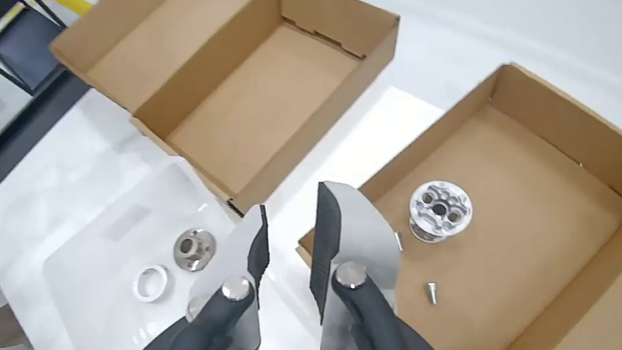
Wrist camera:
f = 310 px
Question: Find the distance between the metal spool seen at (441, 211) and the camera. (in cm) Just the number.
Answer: 30.9

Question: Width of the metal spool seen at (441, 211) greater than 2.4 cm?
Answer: Yes.

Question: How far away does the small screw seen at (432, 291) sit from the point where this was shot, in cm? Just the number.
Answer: 32.0

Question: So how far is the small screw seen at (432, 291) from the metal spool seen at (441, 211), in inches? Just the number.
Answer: 3.3

